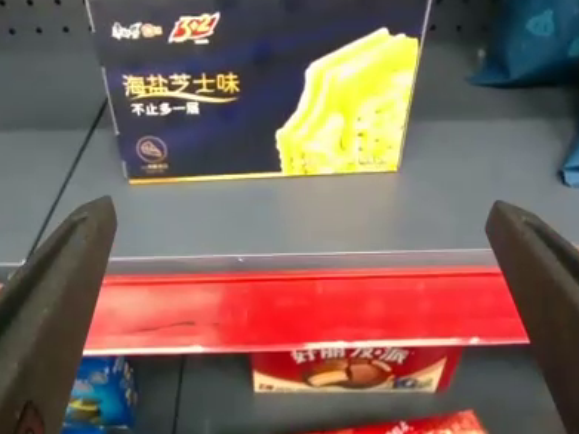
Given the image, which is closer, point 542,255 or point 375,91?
point 542,255

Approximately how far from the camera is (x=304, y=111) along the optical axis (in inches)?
12.00

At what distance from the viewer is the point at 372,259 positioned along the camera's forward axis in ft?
0.86

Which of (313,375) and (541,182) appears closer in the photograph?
(541,182)

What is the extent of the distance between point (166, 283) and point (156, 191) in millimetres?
76

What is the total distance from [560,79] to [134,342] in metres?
0.39

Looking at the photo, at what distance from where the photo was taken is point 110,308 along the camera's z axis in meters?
0.25

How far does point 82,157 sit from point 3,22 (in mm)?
268

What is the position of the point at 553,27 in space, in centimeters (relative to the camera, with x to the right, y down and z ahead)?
(20.0, -14.4, 37.5)

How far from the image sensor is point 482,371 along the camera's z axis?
0.71 m

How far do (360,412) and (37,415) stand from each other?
2.117 feet

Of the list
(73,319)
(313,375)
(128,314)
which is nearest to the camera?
(73,319)

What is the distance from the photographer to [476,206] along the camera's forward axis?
29.5 cm

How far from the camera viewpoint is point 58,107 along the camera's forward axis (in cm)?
38.7

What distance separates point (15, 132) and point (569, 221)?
0.38 metres

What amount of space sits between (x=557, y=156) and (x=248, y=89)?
0.708 ft

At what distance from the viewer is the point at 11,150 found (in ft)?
1.10

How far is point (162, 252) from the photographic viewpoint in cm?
25.9

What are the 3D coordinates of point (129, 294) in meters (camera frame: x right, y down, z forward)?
(-0.085, 0.041, 0.253)

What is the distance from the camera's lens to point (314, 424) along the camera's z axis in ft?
2.13

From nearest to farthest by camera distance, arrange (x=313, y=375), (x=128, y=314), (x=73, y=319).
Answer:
1. (x=73, y=319)
2. (x=128, y=314)
3. (x=313, y=375)

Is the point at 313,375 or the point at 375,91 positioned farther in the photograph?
the point at 313,375

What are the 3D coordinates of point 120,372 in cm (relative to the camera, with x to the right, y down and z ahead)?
(-21.7, 20.0, 60.5)
